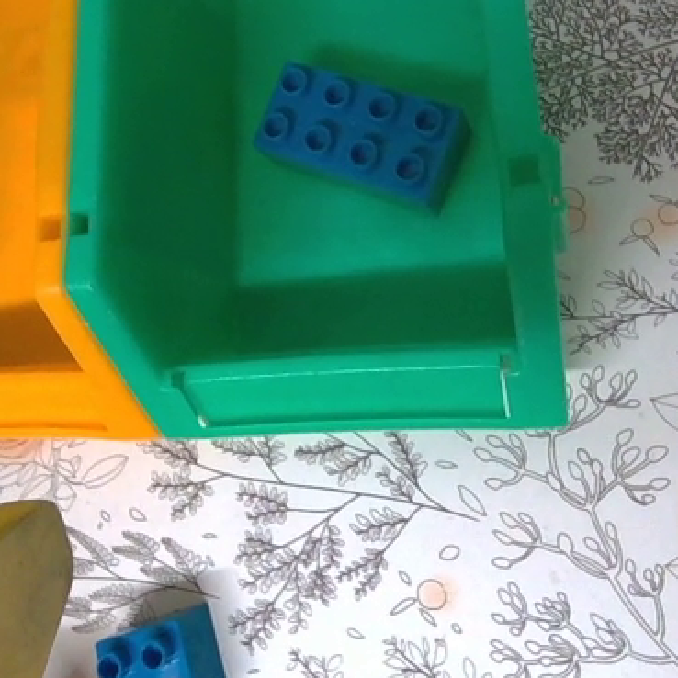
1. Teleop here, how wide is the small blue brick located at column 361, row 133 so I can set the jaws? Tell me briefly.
My estimate is 3.1 cm.
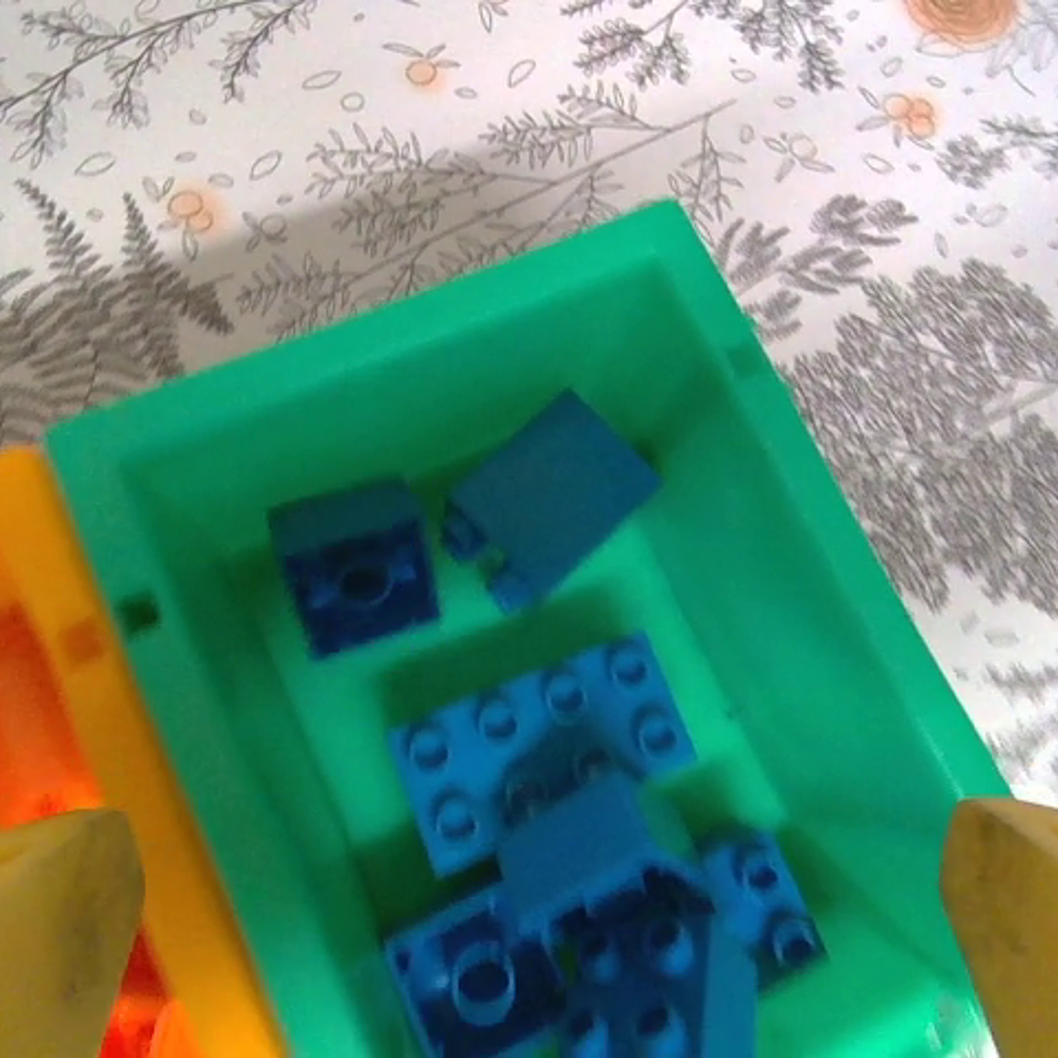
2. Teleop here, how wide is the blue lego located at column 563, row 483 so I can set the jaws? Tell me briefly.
My estimate is 3.8 cm.
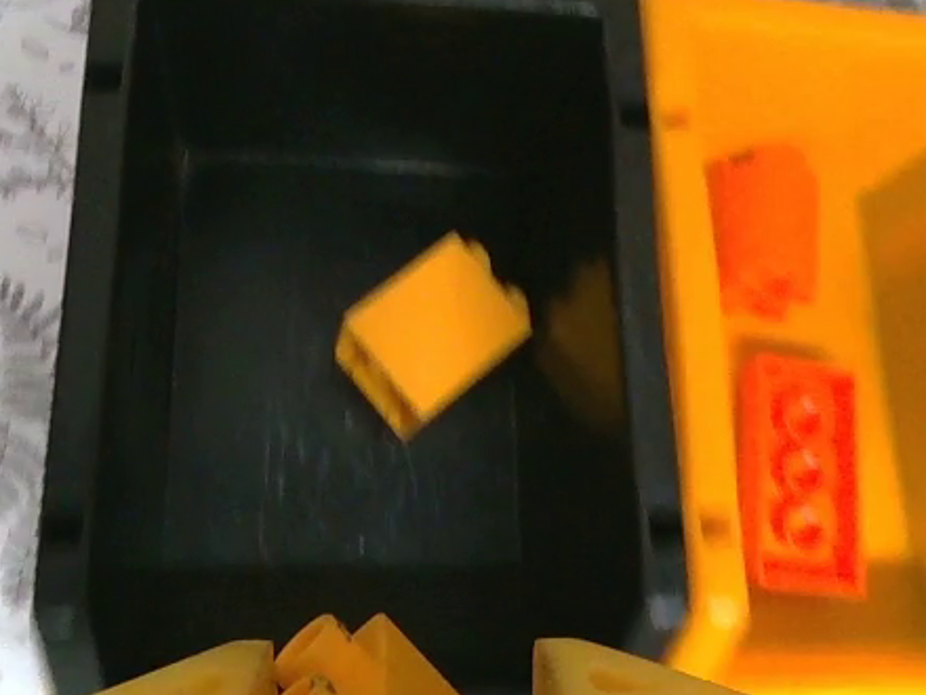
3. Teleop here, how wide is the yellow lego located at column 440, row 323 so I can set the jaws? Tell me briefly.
My estimate is 3.3 cm.
